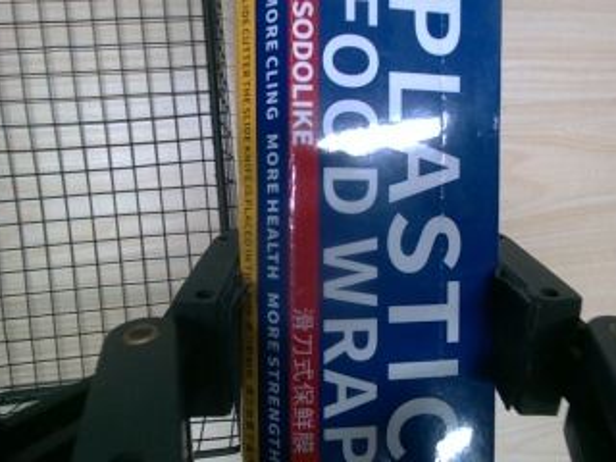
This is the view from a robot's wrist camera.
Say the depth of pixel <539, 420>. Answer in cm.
~26.3 cm.
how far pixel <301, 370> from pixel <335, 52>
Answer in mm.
~58 mm.
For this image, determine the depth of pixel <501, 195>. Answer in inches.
~9.7 in.
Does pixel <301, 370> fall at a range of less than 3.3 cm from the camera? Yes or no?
No.
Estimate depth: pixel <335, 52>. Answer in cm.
~7.5 cm.
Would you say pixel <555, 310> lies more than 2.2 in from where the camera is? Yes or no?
Yes.
